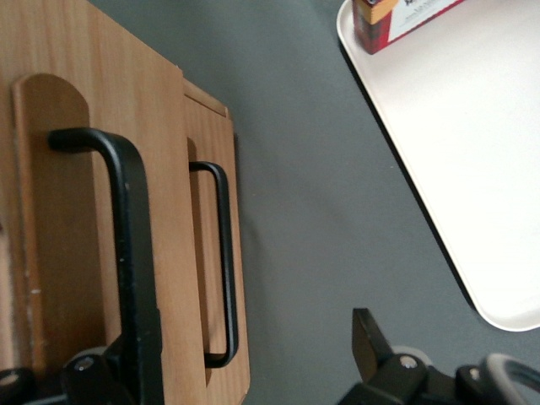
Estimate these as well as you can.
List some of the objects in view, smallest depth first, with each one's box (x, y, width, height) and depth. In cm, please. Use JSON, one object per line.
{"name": "wooden cabinet", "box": [0, 0, 249, 405], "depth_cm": 19.4}
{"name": "red box", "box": [352, 0, 111, 54], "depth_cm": 28.4}
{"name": "white tray", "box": [338, 0, 202, 331], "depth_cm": 32.8}

